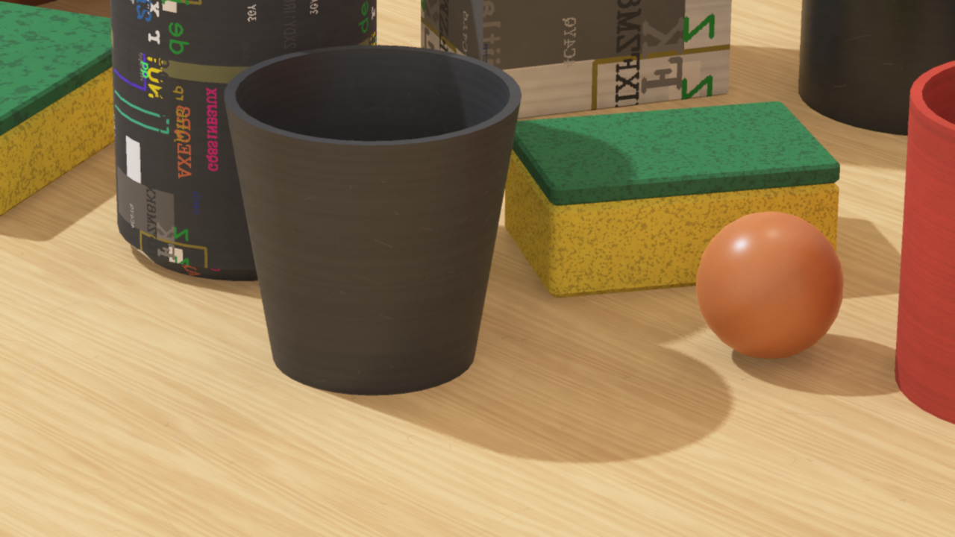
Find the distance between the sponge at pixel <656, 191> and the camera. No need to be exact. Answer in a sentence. Relative to the camera, the sponge at pixel <656, 191> sits at a depth of 1023 mm.
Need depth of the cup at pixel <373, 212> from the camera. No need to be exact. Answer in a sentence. The cup at pixel <373, 212> has a depth from the camera of 939 mm.
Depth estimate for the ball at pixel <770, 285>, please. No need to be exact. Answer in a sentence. From the lens, the ball at pixel <770, 285> is about 969 mm away.
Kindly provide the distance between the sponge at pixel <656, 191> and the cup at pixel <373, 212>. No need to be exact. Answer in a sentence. The cup at pixel <373, 212> lies at a distance from the sponge at pixel <656, 191> of about 114 mm.
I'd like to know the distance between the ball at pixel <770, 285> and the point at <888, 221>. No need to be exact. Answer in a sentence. The distance of the ball at pixel <770, 285> from the point at <888, 221> is about 127 mm.
